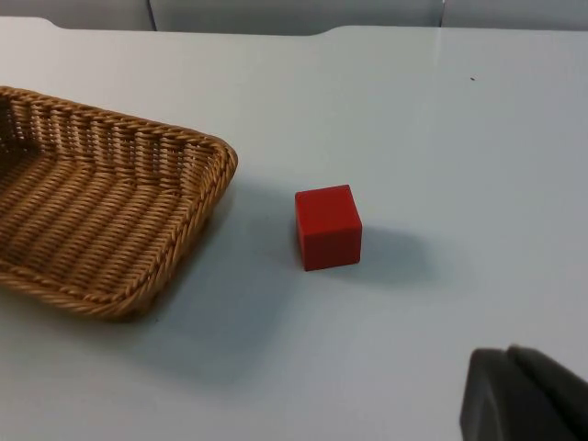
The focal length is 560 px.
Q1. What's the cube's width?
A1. Around 2.1 inches across.

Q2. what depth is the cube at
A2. That's 18.1 inches.

